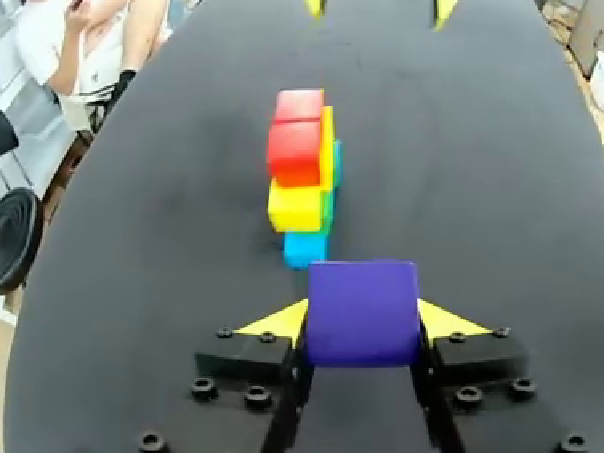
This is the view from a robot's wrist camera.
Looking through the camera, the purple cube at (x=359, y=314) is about 0.093 metres away.
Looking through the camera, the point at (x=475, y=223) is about 0.284 metres away.
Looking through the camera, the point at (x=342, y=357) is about 0.089 metres away.
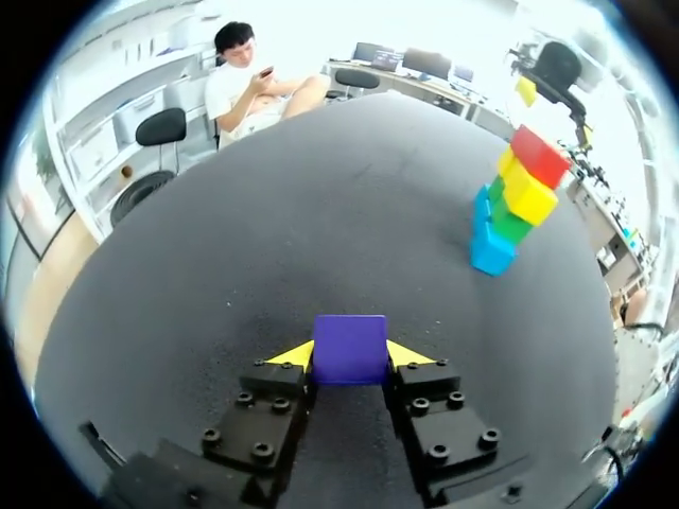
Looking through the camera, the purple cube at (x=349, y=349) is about 0.089 metres away.
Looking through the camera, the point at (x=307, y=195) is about 0.195 metres away.
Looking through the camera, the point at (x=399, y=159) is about 0.270 metres away.
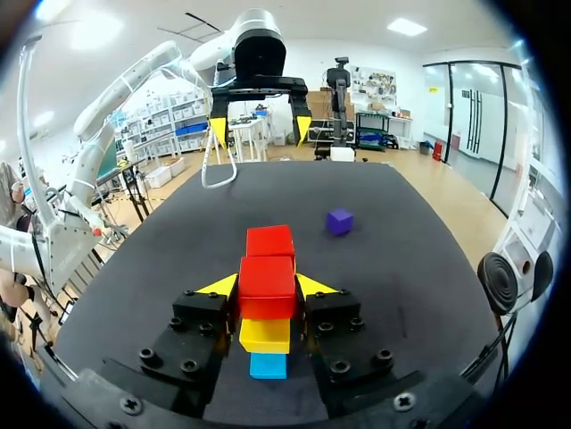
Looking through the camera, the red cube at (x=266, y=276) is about 0.096 metres away.
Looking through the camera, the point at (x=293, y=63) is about 3.259 metres away.
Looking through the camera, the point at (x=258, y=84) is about 0.224 metres away.
